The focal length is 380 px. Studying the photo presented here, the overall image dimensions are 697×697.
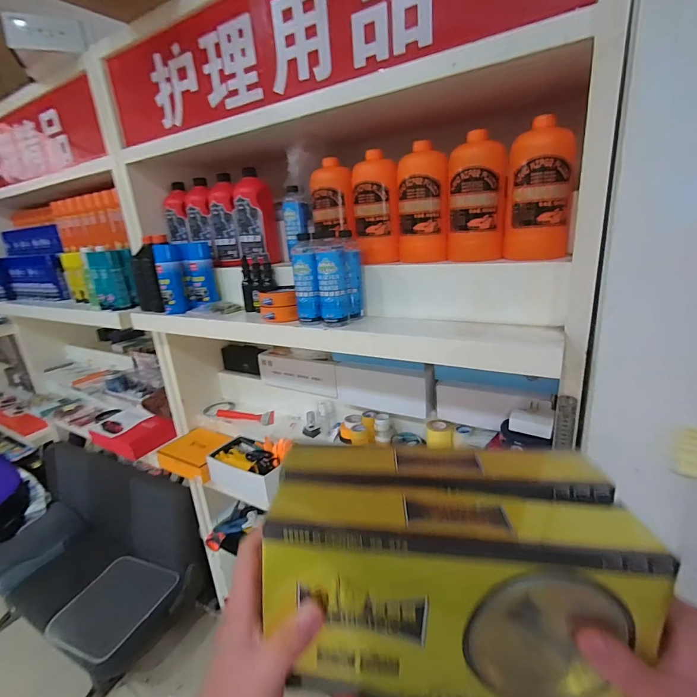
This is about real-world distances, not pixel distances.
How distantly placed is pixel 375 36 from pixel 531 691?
3.059 feet

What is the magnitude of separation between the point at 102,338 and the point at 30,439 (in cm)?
76.3

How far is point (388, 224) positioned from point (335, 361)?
465 millimetres

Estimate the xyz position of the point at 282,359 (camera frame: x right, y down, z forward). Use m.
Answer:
(-0.228, 0.038, 1.294)

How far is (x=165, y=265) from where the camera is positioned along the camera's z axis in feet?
3.516

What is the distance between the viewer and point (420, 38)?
662 mm

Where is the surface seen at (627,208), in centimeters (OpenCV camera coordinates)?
(41.3, -20.7, 55.5)

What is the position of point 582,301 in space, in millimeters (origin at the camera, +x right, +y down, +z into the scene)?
(405, -82, 650)

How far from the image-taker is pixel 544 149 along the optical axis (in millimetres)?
694

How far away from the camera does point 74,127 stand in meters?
1.261

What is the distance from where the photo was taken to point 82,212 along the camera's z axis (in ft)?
4.771

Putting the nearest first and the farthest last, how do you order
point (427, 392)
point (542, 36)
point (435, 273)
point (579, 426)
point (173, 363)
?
point (542, 36) → point (579, 426) → point (435, 273) → point (427, 392) → point (173, 363)

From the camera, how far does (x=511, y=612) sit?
26.4 cm

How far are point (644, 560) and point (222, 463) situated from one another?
3.828ft

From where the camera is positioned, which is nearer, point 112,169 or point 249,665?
point 249,665

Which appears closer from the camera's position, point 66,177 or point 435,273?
point 435,273

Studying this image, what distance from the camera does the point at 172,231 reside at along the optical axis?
1.222 meters

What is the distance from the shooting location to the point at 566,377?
697mm

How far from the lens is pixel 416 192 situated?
79.7cm

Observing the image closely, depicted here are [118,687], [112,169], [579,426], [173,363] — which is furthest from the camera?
[118,687]

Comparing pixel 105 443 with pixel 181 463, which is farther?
pixel 105 443

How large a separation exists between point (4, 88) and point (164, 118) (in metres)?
1.060

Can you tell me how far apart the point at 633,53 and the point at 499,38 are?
0.193m
